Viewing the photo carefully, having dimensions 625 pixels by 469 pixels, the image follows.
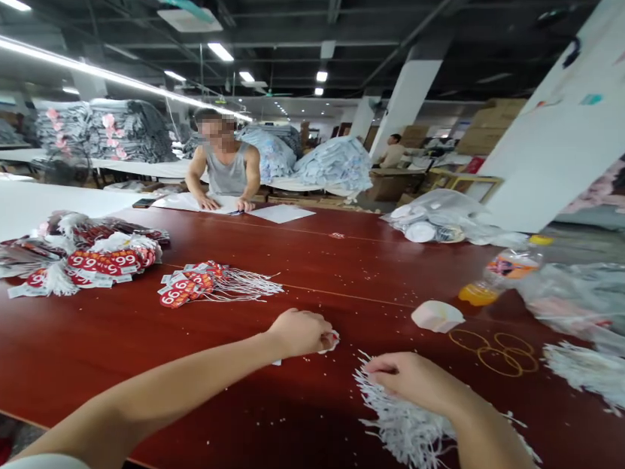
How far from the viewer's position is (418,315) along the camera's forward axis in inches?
23.79

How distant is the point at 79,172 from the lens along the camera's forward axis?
5.489ft

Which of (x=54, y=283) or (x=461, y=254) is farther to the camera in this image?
(x=461, y=254)

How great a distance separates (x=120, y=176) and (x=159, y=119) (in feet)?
7.80

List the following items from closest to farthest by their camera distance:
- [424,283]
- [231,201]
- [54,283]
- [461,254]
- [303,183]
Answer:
[54,283] → [424,283] → [461,254] → [231,201] → [303,183]

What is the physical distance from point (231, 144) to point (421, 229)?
113.2 centimetres

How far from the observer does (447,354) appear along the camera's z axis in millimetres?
535

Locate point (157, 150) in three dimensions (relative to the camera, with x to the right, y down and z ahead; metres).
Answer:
(-2.117, -1.569, 2.959)

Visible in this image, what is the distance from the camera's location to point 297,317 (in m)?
0.42

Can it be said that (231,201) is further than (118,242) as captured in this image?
Yes

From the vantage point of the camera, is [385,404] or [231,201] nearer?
[385,404]

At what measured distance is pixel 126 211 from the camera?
1.02 m

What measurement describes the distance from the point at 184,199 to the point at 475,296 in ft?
4.29

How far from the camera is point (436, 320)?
57.1 cm

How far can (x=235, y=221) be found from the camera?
3.638 feet

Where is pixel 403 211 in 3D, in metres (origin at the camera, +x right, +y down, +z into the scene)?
(0.437, -0.146, 1.385)

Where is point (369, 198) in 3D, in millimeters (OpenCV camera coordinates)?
(1282, -1148, 6477)

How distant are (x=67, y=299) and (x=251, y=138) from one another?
9.078 ft

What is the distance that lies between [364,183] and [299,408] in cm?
321.8

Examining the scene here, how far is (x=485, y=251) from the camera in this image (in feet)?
4.09

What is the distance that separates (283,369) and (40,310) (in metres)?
0.58

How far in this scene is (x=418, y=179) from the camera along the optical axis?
5.83 meters

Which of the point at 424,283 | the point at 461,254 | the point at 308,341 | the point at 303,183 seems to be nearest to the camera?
the point at 308,341
